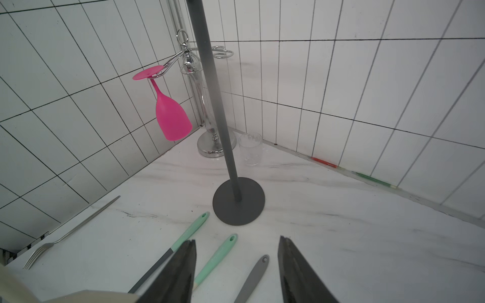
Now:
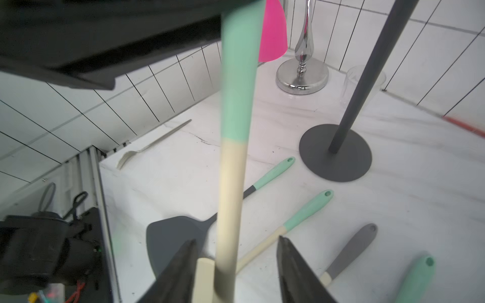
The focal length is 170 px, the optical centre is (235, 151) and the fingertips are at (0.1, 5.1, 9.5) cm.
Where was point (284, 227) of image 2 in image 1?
[196, 281]
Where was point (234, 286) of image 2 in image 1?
out of view
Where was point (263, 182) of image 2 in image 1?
[180, 242]
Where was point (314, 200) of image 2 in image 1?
[221, 247]
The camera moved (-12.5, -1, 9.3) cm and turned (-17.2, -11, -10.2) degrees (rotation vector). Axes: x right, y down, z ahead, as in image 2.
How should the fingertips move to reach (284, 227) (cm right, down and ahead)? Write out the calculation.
Match in image 1: (196, 281)
Lens distortion: small
With the camera's turn undone = (196, 281) rotated by (17.2, 11, 10.2) degrees = (218, 207)
Shift in x = 218 - 284 = -66 px
Pixels from centre = 218 - 235 = -17 px
Depth = (focal length * move right - pixels from centre * move ahead) / shift = (170 * (-12.5) - (-17) * 9.3) / (-66) = (-2125 - (-158.1)) / (-66) = -1966.9 / (-66) = 29.8 cm
Right of the camera ~ 8.6 cm
Down from the camera ~ 12.4 cm
Offset = (right, down, depth) - fingertips = (8.6, 12.4, 29.8) - (0.1, 5.1, 9.5) = (8.5, 7.3, 20.3) cm
Would the fingertips close on that exact spot? no
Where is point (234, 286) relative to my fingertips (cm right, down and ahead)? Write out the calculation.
Match in image 1: out of view, so can't triangulate
Depth by eye ~ 9.4 cm
Right of the camera ~ -0.1 cm
Down from the camera ~ 7.0 cm
Offset = (right, down, depth) - fingertips = (-0.1, 7.0, 9.4) - (0.1, 5.1, 9.5) = (-0.2, 1.9, -0.1) cm
Would the fingertips close on that exact spot? maybe
